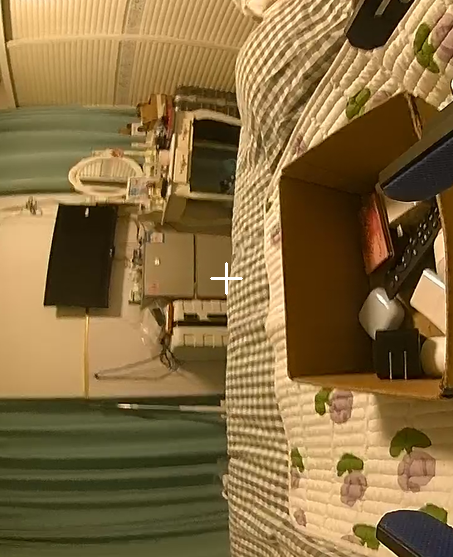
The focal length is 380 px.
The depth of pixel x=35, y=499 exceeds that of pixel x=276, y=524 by 1.4 m.
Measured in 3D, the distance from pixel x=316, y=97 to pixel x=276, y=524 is 0.6 m.
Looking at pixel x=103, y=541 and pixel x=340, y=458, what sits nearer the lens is pixel x=340, y=458.
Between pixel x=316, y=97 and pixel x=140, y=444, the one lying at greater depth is pixel x=140, y=444.
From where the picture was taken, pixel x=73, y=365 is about 2.2 m away.
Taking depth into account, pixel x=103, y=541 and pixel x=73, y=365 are 1.2 m apart.
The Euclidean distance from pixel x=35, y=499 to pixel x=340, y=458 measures 2.4 m.
